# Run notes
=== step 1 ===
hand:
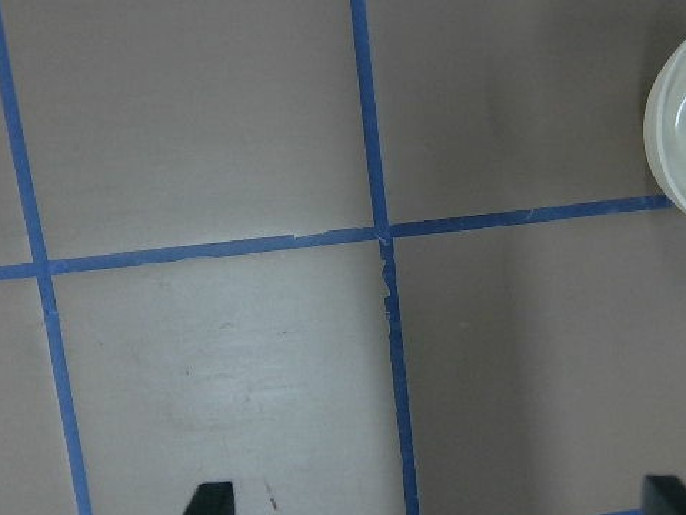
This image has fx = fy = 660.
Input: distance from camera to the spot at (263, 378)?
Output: 0.485 m
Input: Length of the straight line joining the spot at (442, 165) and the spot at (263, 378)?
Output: 0.199 m
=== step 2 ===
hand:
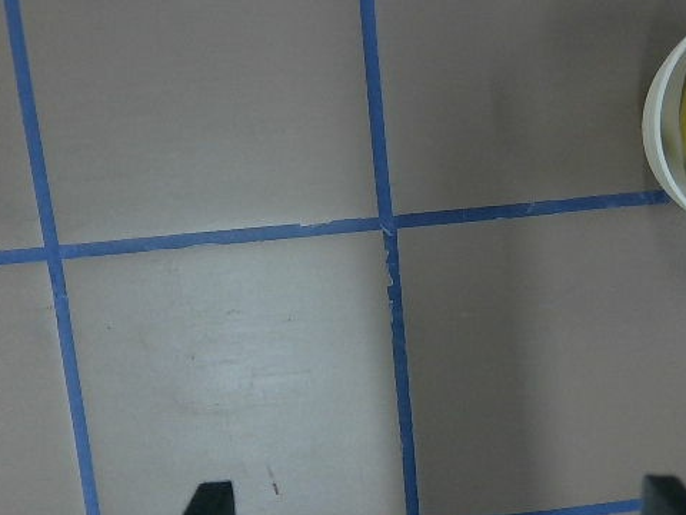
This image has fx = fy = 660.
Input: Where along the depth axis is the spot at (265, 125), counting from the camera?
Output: 0.468 m
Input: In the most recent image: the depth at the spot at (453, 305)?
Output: 0.484 m
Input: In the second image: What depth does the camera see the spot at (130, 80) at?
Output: 0.464 m
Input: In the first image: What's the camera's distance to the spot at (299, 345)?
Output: 0.480 m
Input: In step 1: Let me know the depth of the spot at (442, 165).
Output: 0.458 m
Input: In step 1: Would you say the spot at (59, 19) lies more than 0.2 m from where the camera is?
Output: yes
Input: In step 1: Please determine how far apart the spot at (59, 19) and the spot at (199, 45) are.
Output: 0.092 m
